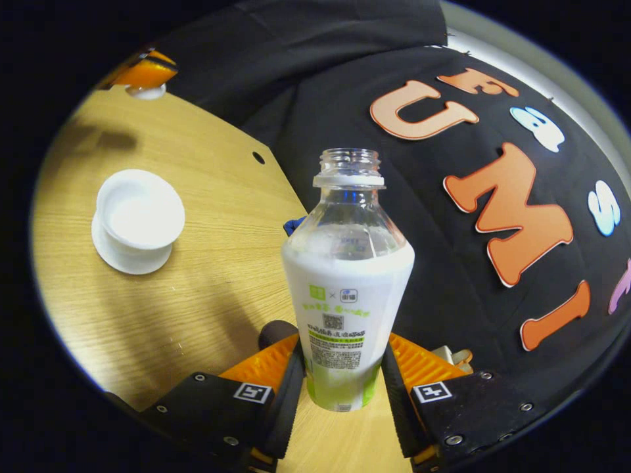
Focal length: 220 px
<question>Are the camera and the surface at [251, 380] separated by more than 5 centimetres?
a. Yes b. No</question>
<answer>a</answer>
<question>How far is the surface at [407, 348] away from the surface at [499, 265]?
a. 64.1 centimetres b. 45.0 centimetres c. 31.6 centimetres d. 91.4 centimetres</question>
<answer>b</answer>
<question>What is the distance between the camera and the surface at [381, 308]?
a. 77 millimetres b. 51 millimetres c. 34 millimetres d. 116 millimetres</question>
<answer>a</answer>
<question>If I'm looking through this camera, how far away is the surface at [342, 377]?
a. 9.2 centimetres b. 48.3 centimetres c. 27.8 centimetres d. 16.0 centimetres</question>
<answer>a</answer>
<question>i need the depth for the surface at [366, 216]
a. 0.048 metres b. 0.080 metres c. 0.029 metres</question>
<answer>b</answer>
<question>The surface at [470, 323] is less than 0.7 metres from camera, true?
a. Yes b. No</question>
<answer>a</answer>
